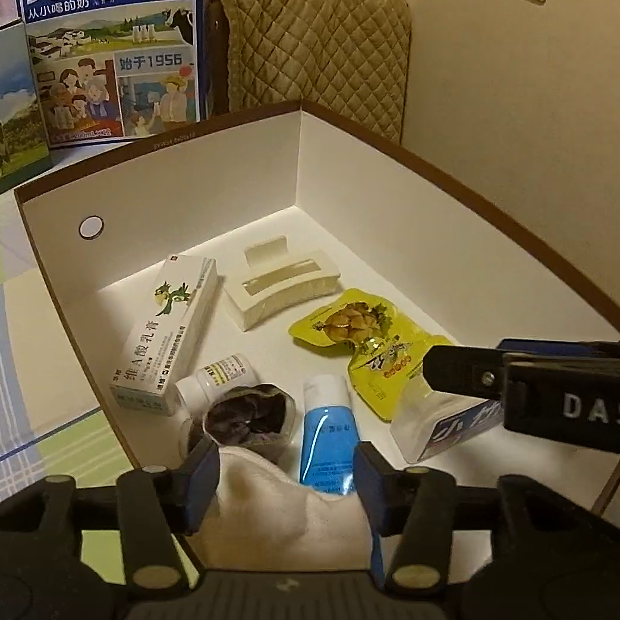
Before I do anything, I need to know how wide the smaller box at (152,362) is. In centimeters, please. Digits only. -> 4.1
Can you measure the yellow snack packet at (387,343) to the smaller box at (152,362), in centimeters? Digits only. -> 15.5
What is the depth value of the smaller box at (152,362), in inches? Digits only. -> 10.4
